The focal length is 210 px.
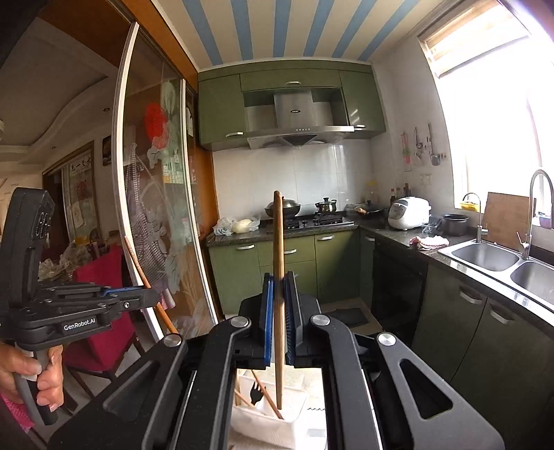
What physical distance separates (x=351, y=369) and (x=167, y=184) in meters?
1.30

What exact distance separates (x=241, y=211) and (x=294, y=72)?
4.954ft

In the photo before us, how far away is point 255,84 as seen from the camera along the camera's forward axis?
161.1cm

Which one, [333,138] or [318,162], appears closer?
[333,138]

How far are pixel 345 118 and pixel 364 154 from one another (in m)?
0.57

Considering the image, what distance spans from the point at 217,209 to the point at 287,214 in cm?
80.1

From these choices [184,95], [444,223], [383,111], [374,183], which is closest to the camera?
[444,223]

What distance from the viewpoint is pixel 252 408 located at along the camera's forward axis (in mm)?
225

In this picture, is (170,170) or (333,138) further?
(333,138)

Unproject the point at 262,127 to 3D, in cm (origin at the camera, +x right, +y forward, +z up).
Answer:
(-12.7, 202.6, 104.5)

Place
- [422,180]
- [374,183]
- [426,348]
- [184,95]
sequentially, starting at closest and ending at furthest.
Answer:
[426,348]
[184,95]
[422,180]
[374,183]

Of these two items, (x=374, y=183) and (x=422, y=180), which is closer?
(x=422, y=180)

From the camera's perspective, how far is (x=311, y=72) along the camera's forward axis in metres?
1.60

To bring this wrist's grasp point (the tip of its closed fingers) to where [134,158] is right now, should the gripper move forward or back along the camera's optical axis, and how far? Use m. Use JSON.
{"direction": "forward", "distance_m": 0.644}

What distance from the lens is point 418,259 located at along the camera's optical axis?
2.974 ft

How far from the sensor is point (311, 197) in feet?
7.23

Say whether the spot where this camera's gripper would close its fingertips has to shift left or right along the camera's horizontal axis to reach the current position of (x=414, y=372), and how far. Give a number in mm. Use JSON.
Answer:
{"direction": "right", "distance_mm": 46}

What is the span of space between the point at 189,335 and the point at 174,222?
28.02 inches

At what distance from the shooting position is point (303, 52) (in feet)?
4.76

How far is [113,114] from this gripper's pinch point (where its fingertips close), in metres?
0.95

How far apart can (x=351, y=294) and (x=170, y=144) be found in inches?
75.49

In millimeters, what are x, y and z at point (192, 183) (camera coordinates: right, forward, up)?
(-637, 1530, 343)

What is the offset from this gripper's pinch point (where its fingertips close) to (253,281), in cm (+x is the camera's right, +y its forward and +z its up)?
(-18.3, 165.2, -41.6)

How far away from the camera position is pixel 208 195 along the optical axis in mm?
1986

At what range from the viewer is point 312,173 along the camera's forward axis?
2167 mm

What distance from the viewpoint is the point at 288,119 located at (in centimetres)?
176.7

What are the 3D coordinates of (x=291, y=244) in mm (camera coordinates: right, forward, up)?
(132, 1721, -131)
